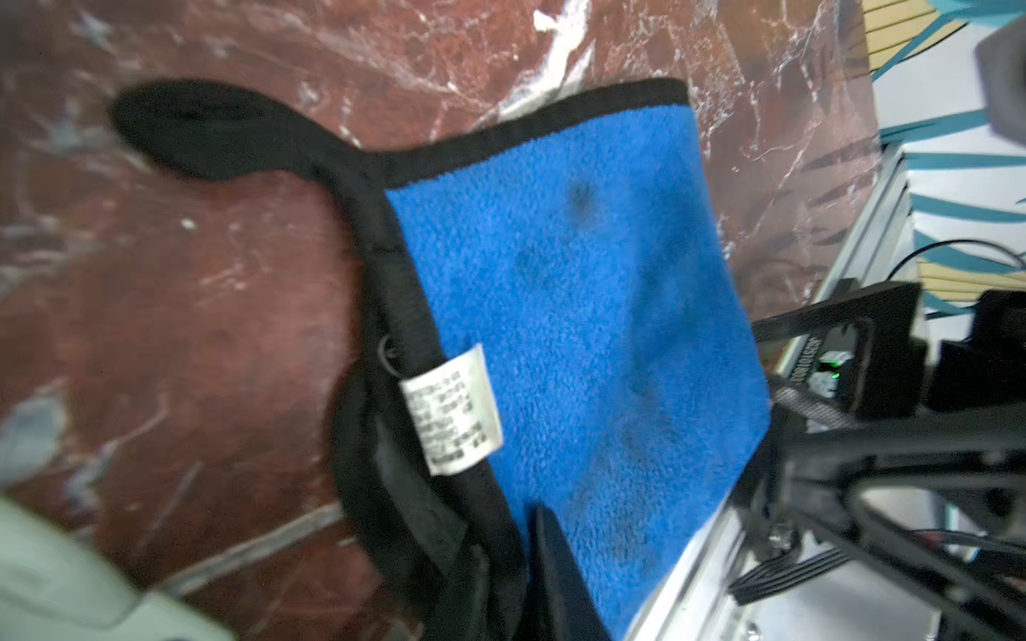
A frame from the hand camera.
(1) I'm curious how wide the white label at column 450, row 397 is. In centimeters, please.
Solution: Roughly 1.9 centimeters
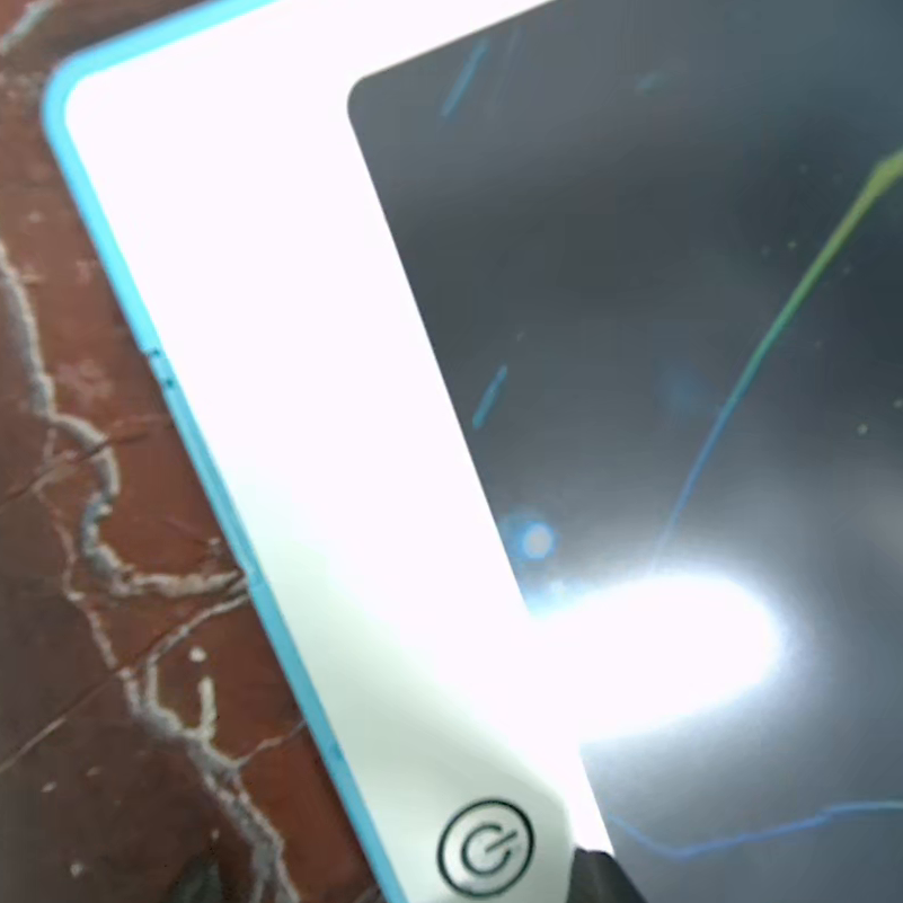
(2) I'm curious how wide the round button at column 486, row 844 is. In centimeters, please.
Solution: Roughly 1.3 centimeters
